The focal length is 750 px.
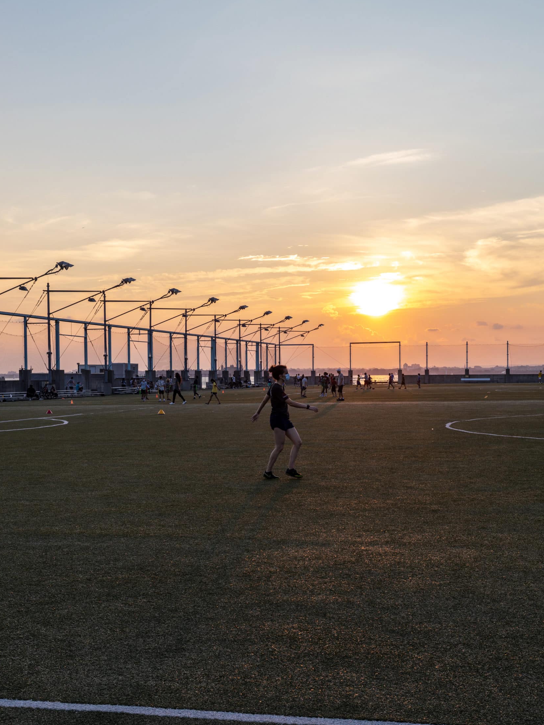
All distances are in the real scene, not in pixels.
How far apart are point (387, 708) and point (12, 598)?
3.35 meters

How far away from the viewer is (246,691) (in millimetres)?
4163

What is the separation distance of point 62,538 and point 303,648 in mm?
4022

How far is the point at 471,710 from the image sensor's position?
388cm

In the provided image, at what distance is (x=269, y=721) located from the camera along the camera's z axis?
3782 millimetres

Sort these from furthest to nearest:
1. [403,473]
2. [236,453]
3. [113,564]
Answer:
[236,453] → [403,473] → [113,564]

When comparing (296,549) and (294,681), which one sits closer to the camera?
(294,681)

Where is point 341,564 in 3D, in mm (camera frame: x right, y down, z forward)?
(641, 1858, 6861)

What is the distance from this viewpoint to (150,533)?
8183 mm

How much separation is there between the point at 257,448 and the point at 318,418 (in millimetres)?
11024

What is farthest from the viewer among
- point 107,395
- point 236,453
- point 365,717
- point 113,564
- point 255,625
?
point 107,395

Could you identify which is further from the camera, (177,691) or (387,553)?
(387,553)

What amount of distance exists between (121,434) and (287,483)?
10713 mm

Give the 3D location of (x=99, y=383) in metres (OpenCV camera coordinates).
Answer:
(-15.48, 1.91, 67.48)

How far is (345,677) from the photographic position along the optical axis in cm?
434

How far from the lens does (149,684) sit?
428 cm

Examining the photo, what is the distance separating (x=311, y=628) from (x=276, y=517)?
3.84 m

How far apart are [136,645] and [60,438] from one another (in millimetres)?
16067

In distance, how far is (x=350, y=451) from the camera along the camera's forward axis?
1605 cm

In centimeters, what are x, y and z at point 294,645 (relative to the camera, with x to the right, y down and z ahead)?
(14, 185, 487)

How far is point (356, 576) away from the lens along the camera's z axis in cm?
647

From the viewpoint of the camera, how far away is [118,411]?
1429 inches

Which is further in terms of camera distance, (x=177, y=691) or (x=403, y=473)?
(x=403, y=473)
